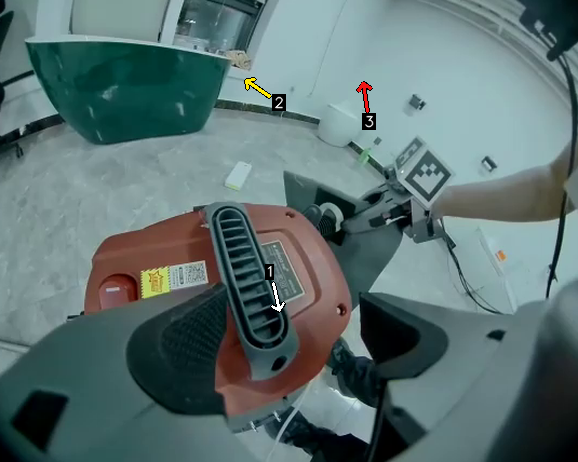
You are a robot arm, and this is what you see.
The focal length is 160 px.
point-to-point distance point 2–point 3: 163 cm
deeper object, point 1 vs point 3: point 3
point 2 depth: 122 cm
